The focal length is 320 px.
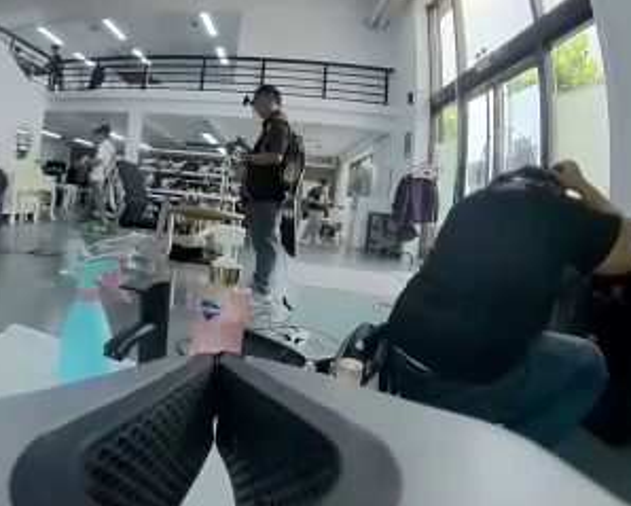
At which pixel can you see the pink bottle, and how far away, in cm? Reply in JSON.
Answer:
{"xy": [221, 318], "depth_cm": 40.2}

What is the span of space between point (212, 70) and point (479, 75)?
5.157 m

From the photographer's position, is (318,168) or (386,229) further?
(318,168)

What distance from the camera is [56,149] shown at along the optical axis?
19.360 ft

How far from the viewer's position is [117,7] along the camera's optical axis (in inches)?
190.84

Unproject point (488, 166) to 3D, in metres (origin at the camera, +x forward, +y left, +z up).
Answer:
(3.930, -2.217, 1.007)

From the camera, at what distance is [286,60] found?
19.748ft

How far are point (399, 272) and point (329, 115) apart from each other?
356.7 cm

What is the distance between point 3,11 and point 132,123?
518.6 centimetres

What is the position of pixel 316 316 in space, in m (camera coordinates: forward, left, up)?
(2.422, -0.014, -0.468)

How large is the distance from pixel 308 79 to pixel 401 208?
344.1 cm

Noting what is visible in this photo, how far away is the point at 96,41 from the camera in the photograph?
540.2 cm

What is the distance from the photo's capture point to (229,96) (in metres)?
5.862

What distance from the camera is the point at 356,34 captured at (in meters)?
6.148

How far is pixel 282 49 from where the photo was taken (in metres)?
6.000

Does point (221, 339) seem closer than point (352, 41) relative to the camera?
Yes

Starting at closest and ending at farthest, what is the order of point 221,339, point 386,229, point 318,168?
point 221,339 → point 386,229 → point 318,168

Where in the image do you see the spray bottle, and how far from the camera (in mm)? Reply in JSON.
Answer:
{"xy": [87, 327], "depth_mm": 384}

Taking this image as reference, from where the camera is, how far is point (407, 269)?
4.845 meters
